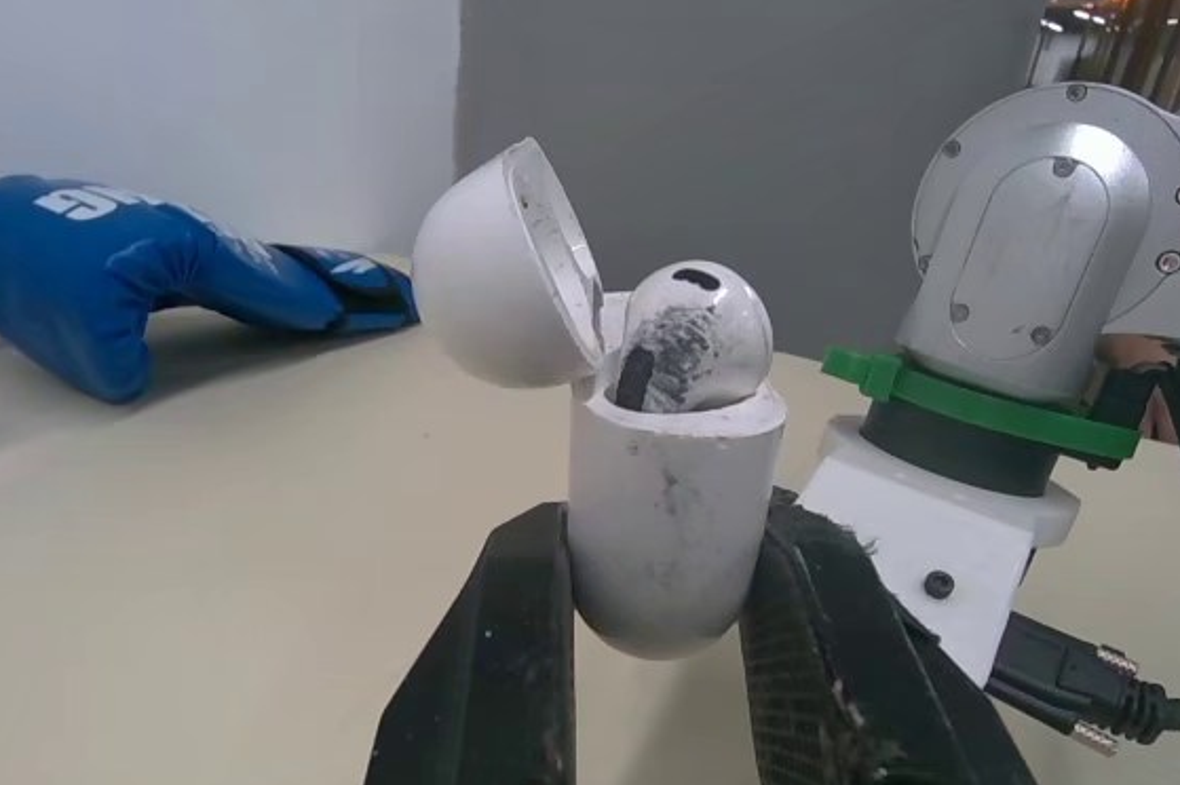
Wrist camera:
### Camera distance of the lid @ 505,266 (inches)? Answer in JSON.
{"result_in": 2.8}

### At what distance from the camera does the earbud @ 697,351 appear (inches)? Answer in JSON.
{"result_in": 2.9}

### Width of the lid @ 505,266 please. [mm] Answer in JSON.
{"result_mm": 17}

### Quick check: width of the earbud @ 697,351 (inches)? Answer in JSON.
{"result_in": 0.5}

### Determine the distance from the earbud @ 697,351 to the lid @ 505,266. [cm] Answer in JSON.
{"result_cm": 1.8}

